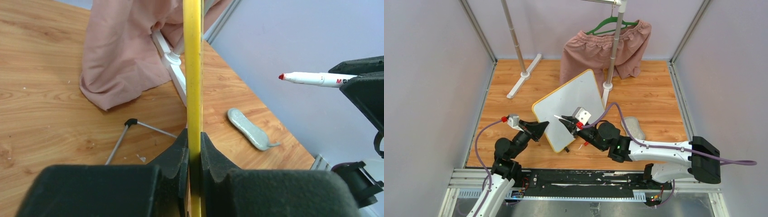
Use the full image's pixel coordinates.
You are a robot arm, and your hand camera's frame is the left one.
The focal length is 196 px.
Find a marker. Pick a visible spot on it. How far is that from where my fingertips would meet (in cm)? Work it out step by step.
Where the fingertips would meet: pixel (194, 134), depth: about 14.9 cm
Marker: pixel (317, 79), depth: about 13.4 cm
Ahead = object depth - fingertip depth = 13.4 - 14.9 = -1.5 cm
Right of the fingertips: about 8.5 cm
Down from the fingertips: about -4.0 cm
Straight-line distance = sqrt(ahead^2 + right^2 + down^2) = sqrt((-1.5)^2 + 8.5^2 + (-4.0)^2) = 9.5 cm
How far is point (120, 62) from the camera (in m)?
0.416
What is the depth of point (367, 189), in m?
0.407
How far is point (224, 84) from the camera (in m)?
0.725
